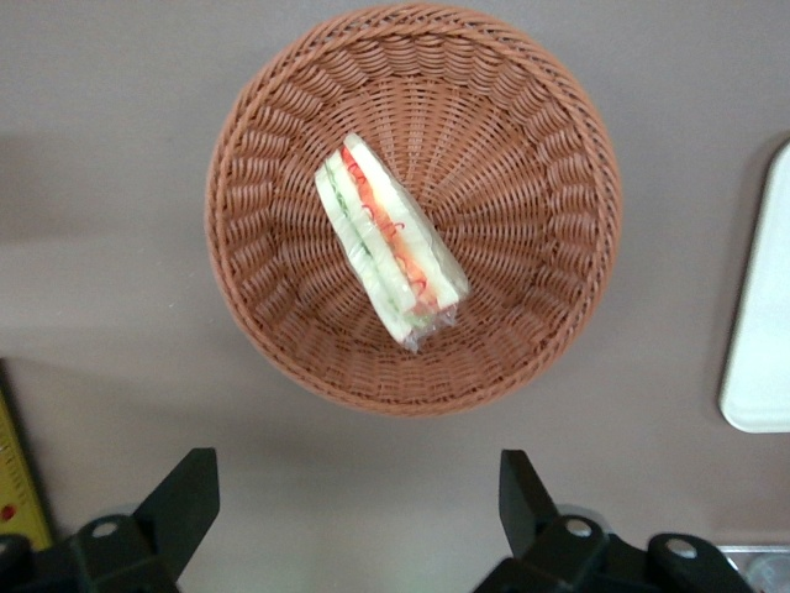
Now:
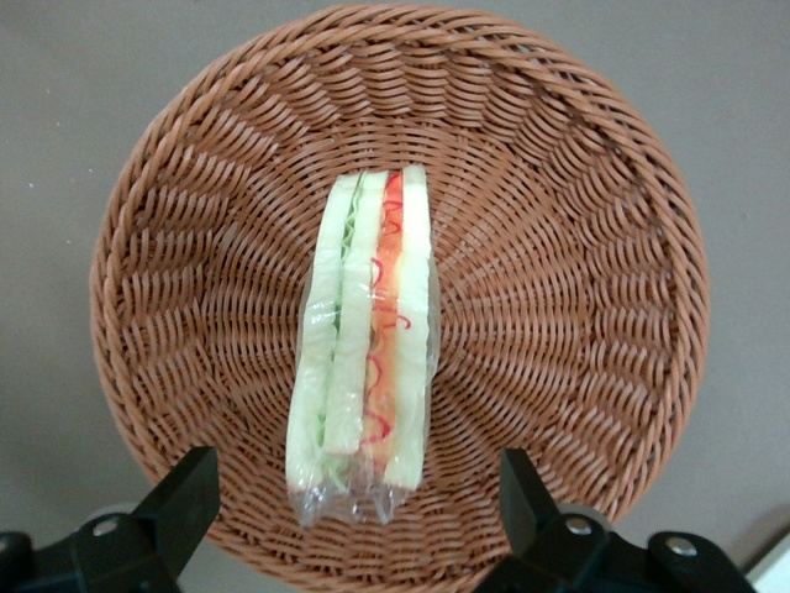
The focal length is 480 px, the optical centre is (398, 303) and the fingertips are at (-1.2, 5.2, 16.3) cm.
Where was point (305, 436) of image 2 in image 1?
[388, 313]
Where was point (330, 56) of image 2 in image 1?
[303, 73]
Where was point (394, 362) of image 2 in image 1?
[406, 249]
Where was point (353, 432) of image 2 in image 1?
[409, 295]
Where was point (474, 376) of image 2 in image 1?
[477, 246]
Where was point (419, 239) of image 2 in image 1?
[377, 176]
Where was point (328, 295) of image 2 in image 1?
[354, 241]
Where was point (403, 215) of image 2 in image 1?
[361, 169]
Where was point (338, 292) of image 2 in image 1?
[358, 236]
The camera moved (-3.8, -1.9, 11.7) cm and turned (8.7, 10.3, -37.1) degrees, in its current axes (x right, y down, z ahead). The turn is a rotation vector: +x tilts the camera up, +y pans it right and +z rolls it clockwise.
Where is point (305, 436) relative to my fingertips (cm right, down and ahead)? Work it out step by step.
In image 1: (388, 313)
Lens distortion: small
Corrected for the turn = (388, 313) rotated by (-8.7, -10.3, 37.1) degrees = (278, 347)
Disparity in y = 347 - 436 = -89 px
Pixels from centre = 347 - 303 = 44 px
Depth = (focal length * move down - pixels from centre * move ahead) / disparity = (480 * (-1.9) - 44 * 11.7) / (-89) = (-912 - 514.8) / (-89) = -1426.8 / (-89) = 16.0 cm
Right of the camera = (x - centre x) * depth / focal length = (305 - 398) * 16.0 / 480 = -3.1 cm
Down from the camera = (y - centre y) * depth / focal length = (436 - 303) * 16.0 / 480 = 4.4 cm
From the fingertips = (right, down, depth) - fingertips = (-3.1, 4.4, 16.0) - (-1.2, 5.2, 16.3) = (-1.9, -0.8, -0.3) cm
Is that point where the fingertips would close? yes
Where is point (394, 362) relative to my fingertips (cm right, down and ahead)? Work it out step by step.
In image 1: (406, 249)
Lens distortion: small
Corrected for the turn = (406, 249) rotated by (-8.7, -10.3, 37.1) degrees = (333, 306)
Disparity in x = 333 - 394 = -61 px
Pixels from centre = 333 - 398 = -65 px
Depth = (focal length * move right - pixels from centre * move ahead) / disparity = (480 * (-3.8) - (-65) * 11.7) / (-61) = (-1824 - (-760.5)) / (-61) = -1063.5 / (-61) = 17.4 cm
Right of the camera = (x - centre x) * depth / focal length = (394 - 398) * 17.4 / 480 = -0.1 cm
Down from the camera = (y - centre y) * depth / focal length = (362 - 303) * 17.4 / 480 = 2.1 cm
From the fingertips = (right, down, depth) - fingertips = (-0.1, 2.1, 17.4) - (-1.2, 5.2, 16.3) = (1.1, -3.1, 1.1) cm
Is that point where the fingertips would close? no
